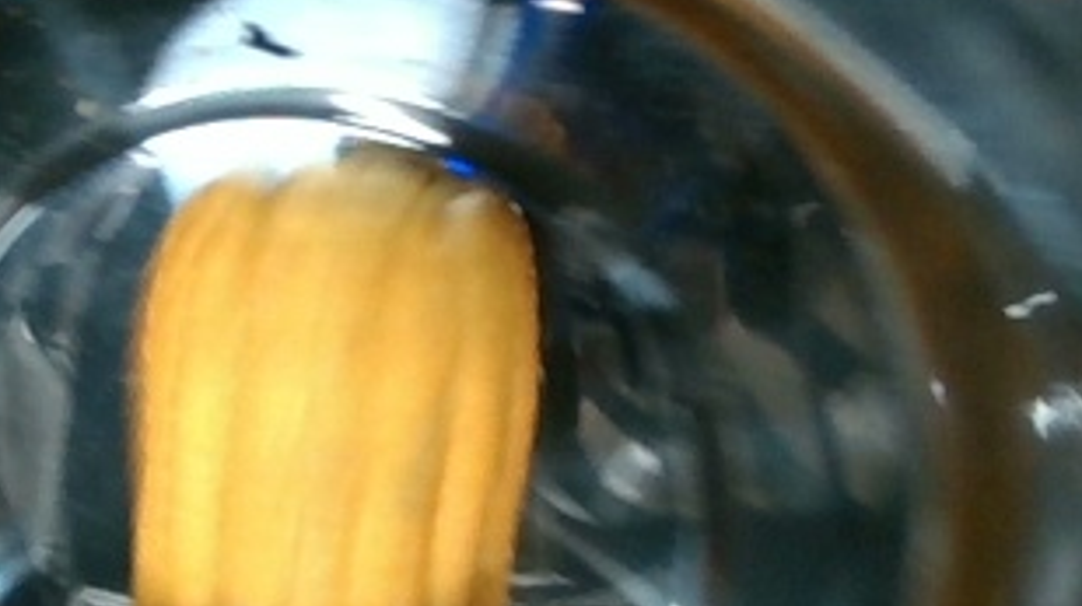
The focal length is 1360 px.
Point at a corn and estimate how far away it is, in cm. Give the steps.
Location: (330, 527)
Endpoints: (130, 574), (508, 589)
Apparent size = √((508 − 130)² + (589 − 574)²) = 378 px
True size ≈ 4.8 cm
Depth = focal length × true size ÷ apparent size = 1360 × 4.8 ÷ 378 = 17.3 cm
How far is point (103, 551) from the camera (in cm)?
20.4
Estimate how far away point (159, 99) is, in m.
0.186
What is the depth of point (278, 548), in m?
0.165
